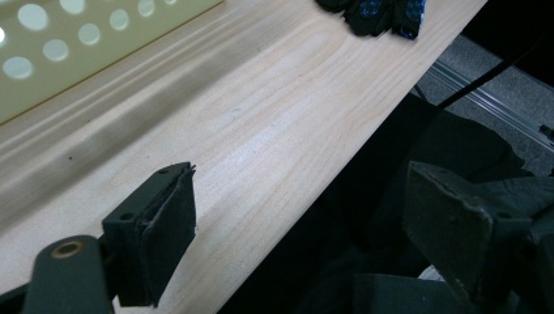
Compare the depth of the spot at pixel <55, 208> and the spot at pixel <273, 41>; which is closer to the camera? Answer: spot at pixel <55, 208>
The spot at pixel <175, 211> is how far from the camera? Answer in inches. Number only. Answer: 3.1
which is deeper the spot at pixel <93, 52> or the spot at pixel <359, 100> Answer: spot at pixel <359, 100>
What's the distance from my viewpoint to the spot at pixel <92, 153>? Answer in inches. Number only. Answer: 4.8
need distance the spot at pixel <166, 127> to the spot at pixel <359, 100>
Answer in inches. Number only. Answer: 4.1
Report the depth value at the spot at pixel <166, 127>. Answer in inches. Number only. Answer: 5.2
